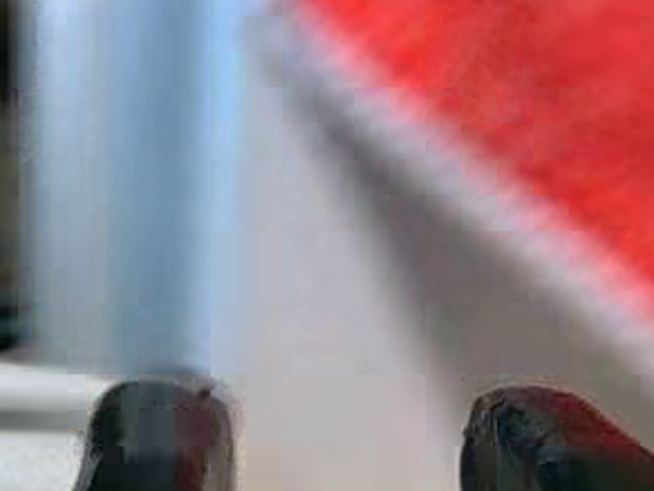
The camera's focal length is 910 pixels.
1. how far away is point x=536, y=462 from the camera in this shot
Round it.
About 0.08 m
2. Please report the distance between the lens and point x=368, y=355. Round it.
About 0.27 m
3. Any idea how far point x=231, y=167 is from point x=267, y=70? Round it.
About 0.03 m
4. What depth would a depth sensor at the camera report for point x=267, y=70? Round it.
About 0.25 m
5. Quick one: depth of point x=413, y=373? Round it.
About 0.28 m
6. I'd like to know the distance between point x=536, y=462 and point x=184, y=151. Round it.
About 0.19 m
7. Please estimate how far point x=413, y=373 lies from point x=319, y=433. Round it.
About 0.04 m
